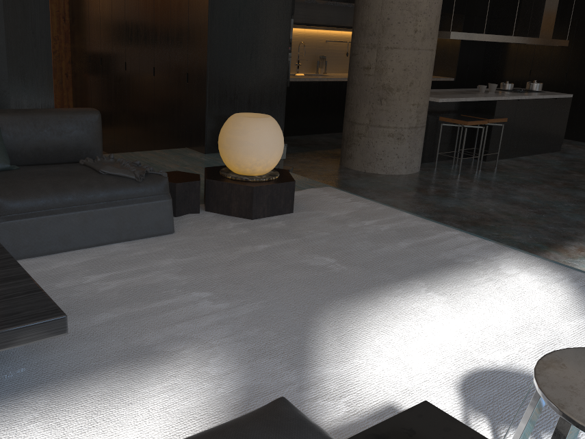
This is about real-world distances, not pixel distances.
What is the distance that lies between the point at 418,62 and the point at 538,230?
106 inches

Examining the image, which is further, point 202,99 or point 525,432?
point 202,99

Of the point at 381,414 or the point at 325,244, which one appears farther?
the point at 325,244

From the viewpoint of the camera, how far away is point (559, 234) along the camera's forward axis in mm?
5807

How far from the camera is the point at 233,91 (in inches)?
239

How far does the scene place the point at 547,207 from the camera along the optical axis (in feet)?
22.1

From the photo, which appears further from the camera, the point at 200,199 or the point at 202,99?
the point at 202,99

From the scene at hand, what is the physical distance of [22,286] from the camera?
82.5 inches

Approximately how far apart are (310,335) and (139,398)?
80cm

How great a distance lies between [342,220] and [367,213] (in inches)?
11.4

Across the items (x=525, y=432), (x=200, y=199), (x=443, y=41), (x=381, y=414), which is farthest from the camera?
(x=443, y=41)

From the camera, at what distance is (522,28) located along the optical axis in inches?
385

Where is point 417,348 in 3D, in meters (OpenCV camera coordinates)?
(0.51, 0.53, 2.53)

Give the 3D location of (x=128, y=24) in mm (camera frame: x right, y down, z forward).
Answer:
(-1890, -2254, 6959)

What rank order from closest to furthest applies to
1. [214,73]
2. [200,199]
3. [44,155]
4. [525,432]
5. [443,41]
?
[525,432] < [44,155] < [200,199] < [214,73] < [443,41]

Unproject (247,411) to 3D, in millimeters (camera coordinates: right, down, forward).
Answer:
(-151, 642, 2018)

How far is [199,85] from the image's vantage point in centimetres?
596

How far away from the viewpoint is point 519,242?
5483 millimetres

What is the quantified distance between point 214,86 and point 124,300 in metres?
3.58

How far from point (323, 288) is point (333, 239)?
77 centimetres

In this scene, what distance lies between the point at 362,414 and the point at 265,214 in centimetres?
221

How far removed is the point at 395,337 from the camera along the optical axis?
261 cm

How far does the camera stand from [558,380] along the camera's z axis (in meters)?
1.45
